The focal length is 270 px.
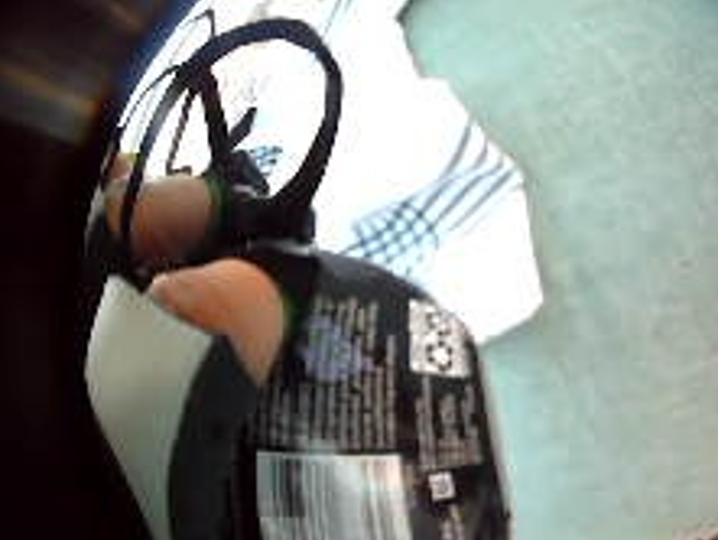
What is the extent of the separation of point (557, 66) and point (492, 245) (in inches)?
4.60

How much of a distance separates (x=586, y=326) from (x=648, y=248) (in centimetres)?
5.5

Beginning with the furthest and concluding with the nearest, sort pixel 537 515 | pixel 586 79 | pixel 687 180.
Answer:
1. pixel 537 515
2. pixel 586 79
3. pixel 687 180

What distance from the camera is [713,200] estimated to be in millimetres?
37

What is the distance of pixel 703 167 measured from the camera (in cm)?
3.9

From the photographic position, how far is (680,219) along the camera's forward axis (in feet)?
0.18

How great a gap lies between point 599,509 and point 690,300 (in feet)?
0.59

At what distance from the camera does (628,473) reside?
71 mm

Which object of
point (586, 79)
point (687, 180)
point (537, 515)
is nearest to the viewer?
point (687, 180)

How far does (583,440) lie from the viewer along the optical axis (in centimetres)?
9.9

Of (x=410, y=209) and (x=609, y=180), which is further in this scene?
(x=410, y=209)

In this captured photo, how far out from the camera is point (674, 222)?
0.06 m

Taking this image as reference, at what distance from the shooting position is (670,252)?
0.06m

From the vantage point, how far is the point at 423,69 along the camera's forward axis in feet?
0.56

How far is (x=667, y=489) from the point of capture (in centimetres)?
4.4

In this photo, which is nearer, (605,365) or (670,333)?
(670,333)

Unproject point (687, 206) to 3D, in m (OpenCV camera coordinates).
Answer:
(0.140, -0.036, 0.050)

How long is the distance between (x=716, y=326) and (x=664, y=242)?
58 millimetres

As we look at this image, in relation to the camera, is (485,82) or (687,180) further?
(485,82)

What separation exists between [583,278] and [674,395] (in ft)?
0.30

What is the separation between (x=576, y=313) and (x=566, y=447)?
3.79 inches

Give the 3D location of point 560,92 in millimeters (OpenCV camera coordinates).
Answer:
(94, -104, 96)

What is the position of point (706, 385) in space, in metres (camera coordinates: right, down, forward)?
(0.167, 0.065, 0.039)
